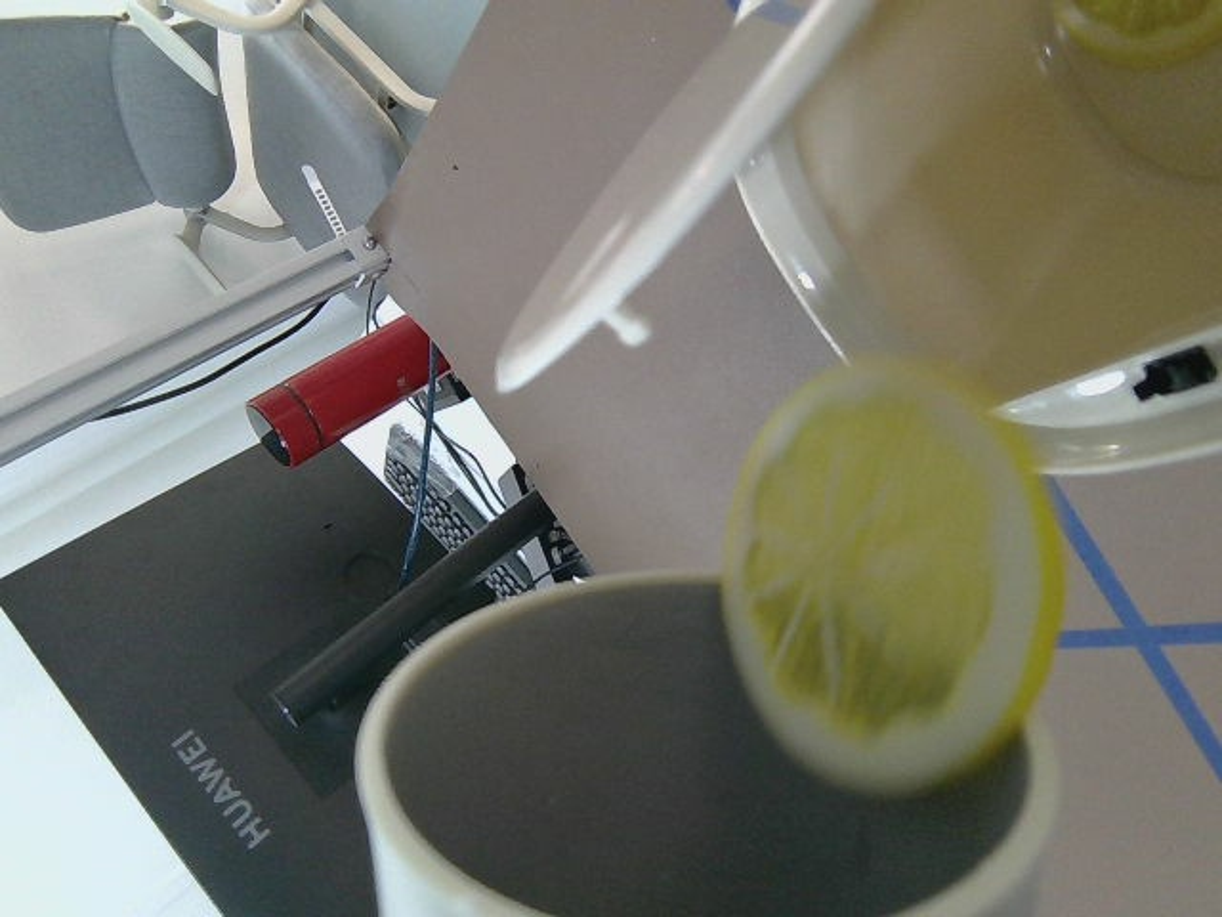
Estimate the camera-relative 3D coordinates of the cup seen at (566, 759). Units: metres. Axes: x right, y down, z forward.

(-0.008, 0.049, 0.141)

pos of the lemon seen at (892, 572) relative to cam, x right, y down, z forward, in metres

(0.042, 0.018, 0.134)

